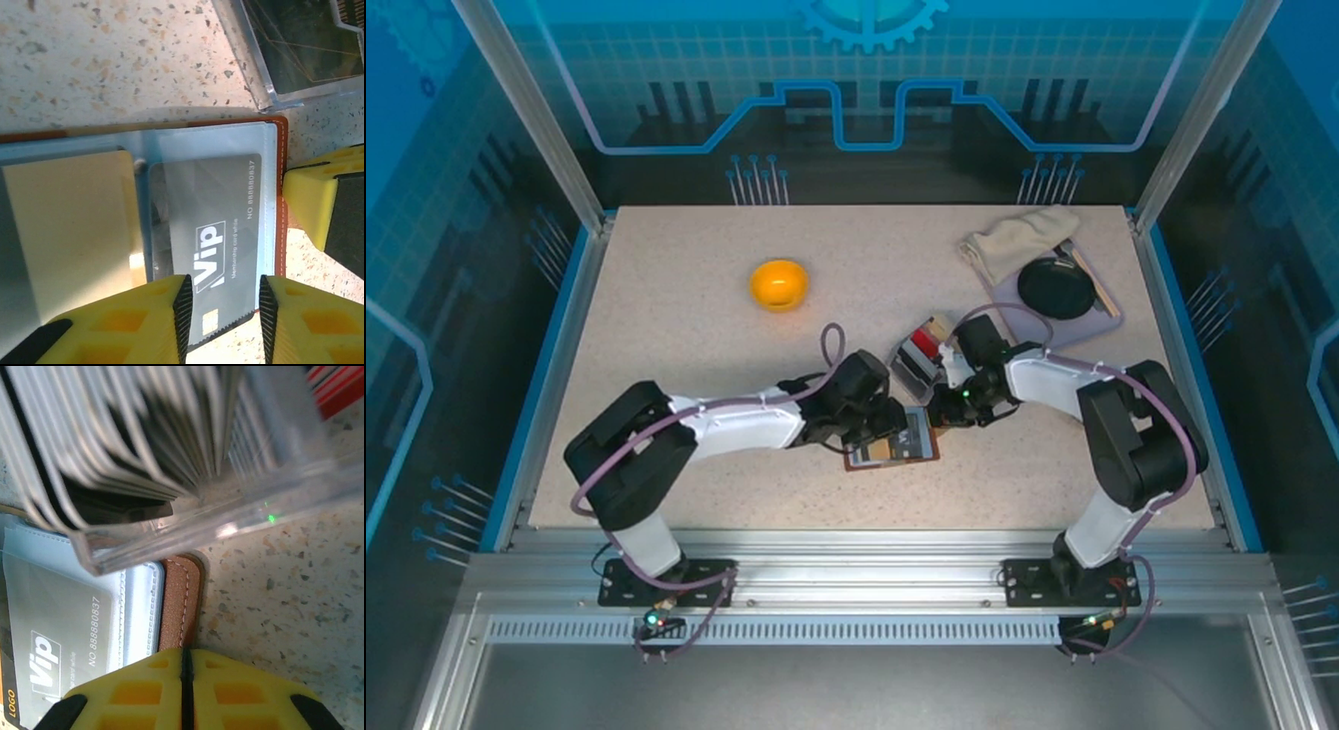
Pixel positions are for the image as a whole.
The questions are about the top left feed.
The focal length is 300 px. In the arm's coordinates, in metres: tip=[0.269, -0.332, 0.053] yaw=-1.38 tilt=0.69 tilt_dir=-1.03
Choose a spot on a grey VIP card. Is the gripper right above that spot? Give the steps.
Grey VIP card: pixel (207, 205)
Where the gripper would land: (178, 252)
Gap right in the image ≈ 0.015 m
Gap up in the image ≈ 0.016 m
Image right, in the arm's axes = (cos(yaw), sin(yaw)) = (cos(-1.38), sin(-1.38)) = (0.190, -0.982)
Image up, in the arm's axes = (-sin(yaw), cos(yaw)) = (0.982, 0.190)
Move = gap right * image right + gap up * image up = 0.015 * (0.190, -0.982) + 0.016 * (0.982, 0.190) = (0.019, -0.012) m
Goal = tip + move = (0.269, -0.332) + (0.019, -0.012) = (0.288, -0.344) m
Length of the move = sqrt(0.019^2 + (-0.012)^2) = 0.022 m
Lined up (within 0.02 m)? 0.022 >= 0.02, so no
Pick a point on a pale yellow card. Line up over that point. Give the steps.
Pale yellow card: pixel (71, 227)
Where the gripper would land: (178, 252)
Gap right in the image ≈ -0.037 m
Gap up in the image ≈ 0.020 m
Image right, in the arm's axes = (cos(yaw), sin(yaw)) = (cos(-1.38), sin(-1.38)) = (0.190, -0.982)
Image up, in the arm's axes = (-sin(yaw), cos(yaw)) = (0.982, 0.190)
Move = gap right * image right + gap up * image up = -0.037 * (0.190, -0.982) + 0.020 * (0.982, 0.190) = (0.013, 0.040) m
Goal = tip + move = (0.269, -0.332) + (0.013, 0.040) = (0.282, -0.292) m
Length of the move = sqrt(0.013^2 + 0.040^2) = 0.042 m
Already lined up (within 0.02 m)? 0.042 >= 0.02, so no
